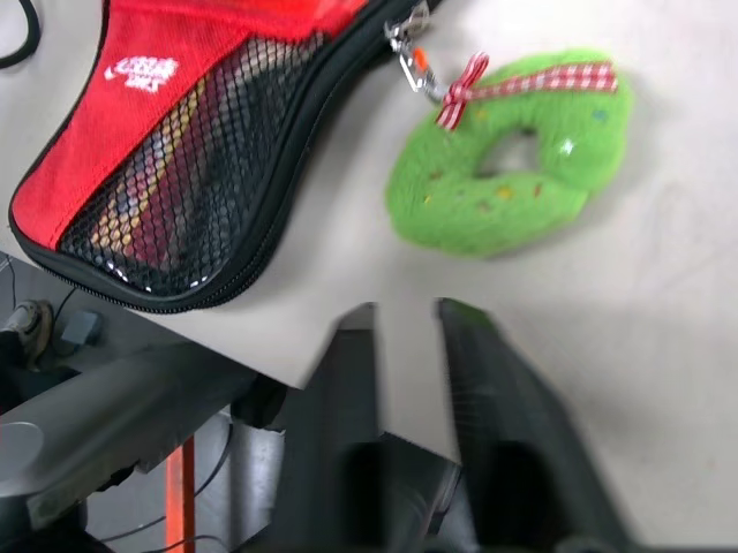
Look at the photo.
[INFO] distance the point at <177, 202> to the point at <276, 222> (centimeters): 3.9
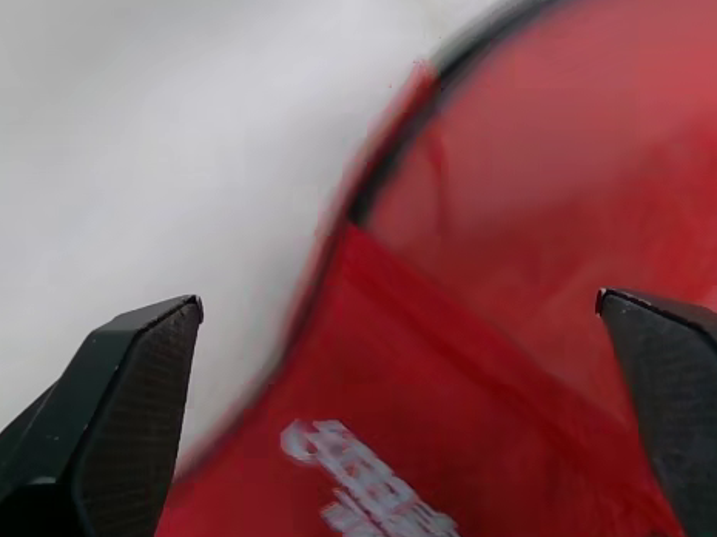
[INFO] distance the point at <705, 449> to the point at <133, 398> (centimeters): 7.0
